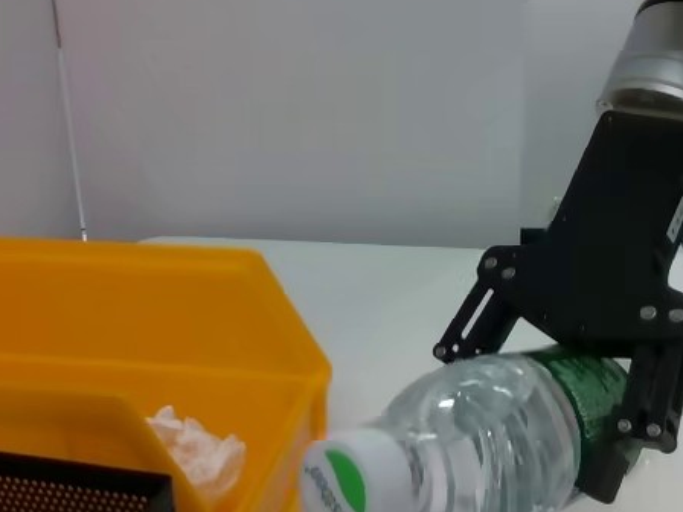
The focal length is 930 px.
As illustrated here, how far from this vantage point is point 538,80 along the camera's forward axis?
8.189 ft

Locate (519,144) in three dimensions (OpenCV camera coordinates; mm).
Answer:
(149, -94, 771)

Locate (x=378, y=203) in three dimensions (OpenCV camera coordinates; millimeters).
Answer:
(33, -46, 810)

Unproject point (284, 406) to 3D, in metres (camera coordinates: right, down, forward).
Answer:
(-0.027, 0.071, 0.442)

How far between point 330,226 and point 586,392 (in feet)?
1.743

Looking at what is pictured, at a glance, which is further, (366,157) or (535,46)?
(535,46)

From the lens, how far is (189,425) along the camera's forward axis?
1.379 feet

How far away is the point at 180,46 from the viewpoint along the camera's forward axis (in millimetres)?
785

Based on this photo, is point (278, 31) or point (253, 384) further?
point (278, 31)

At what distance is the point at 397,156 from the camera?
0.791m

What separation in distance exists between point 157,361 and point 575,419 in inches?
9.00

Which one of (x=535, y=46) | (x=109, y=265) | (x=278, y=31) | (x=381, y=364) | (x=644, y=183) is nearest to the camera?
(x=644, y=183)

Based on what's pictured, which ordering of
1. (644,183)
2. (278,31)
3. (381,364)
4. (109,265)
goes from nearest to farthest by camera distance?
1. (644,183)
2. (109,265)
3. (381,364)
4. (278,31)

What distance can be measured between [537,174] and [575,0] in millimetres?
488

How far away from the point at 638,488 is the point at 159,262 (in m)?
0.255

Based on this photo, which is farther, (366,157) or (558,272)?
(366,157)

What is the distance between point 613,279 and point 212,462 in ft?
0.610

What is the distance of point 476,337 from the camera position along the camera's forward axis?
0.363m

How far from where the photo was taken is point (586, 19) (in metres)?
2.405

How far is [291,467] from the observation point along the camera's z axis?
15.86 inches

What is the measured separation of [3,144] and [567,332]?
530mm

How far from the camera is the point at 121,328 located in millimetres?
454

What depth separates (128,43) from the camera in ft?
2.593
